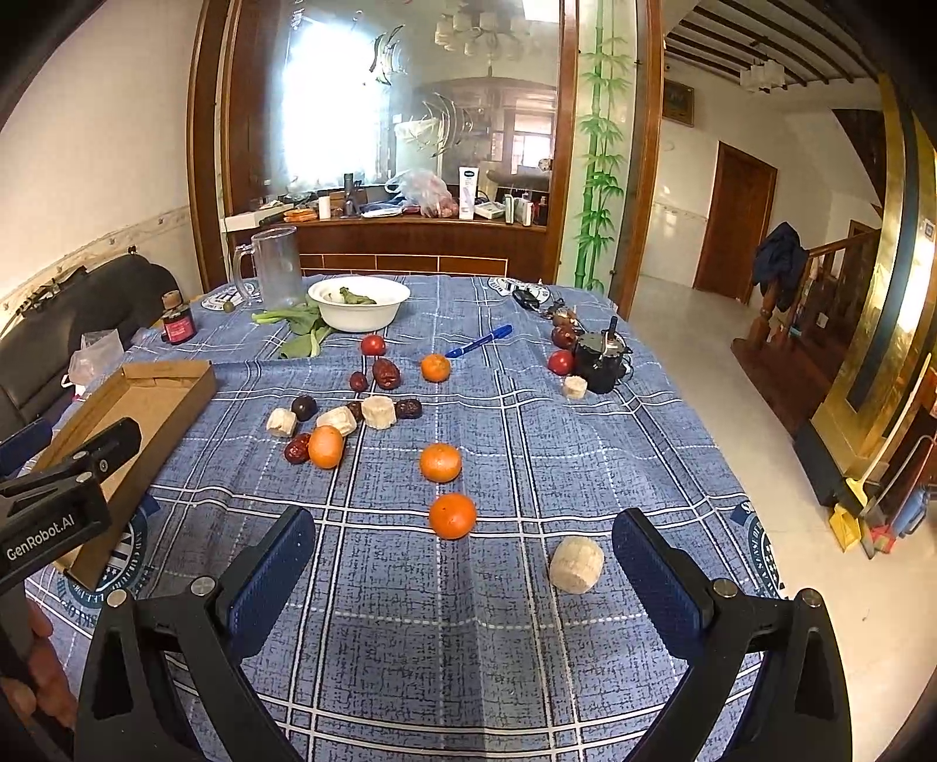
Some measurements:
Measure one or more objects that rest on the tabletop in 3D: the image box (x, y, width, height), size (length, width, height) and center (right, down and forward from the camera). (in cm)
peeled banana piece: [549, 536, 55, 58], [3.3, 2.9, 3.2], [6.9, 12.0, 20.3] cm
dried red date: [284, 433, 26, 32], [2.0, 1.9, 1.5], [-14.9, 6.1, 28.7] cm

